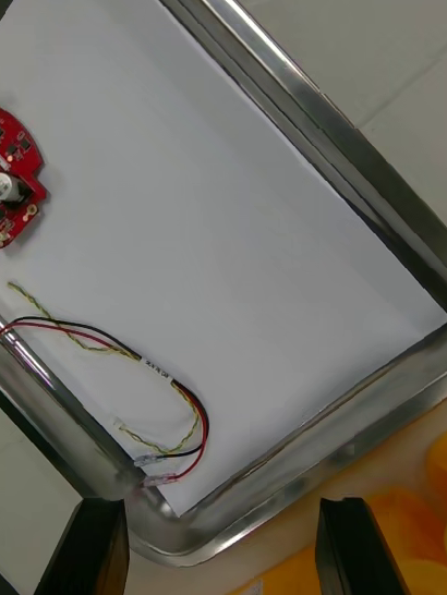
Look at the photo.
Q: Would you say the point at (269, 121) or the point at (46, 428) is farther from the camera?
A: the point at (46, 428)
